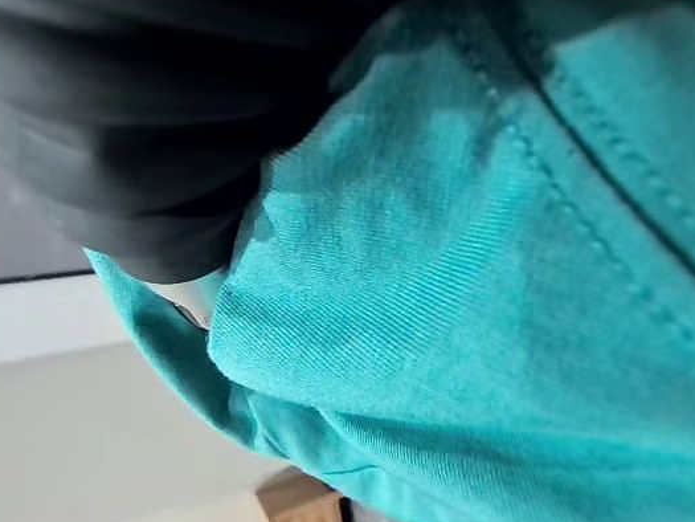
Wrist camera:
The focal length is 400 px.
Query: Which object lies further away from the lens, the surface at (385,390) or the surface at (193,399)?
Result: the surface at (193,399)
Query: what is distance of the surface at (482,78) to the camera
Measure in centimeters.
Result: 4.7 cm
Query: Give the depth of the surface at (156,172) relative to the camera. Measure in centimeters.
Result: 5.6 cm
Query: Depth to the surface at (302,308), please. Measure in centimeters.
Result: 7.8 cm
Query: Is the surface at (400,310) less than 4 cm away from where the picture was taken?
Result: no
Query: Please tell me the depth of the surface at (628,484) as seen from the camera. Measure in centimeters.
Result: 5.9 cm
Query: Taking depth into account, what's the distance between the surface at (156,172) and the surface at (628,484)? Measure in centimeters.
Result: 8.4 cm
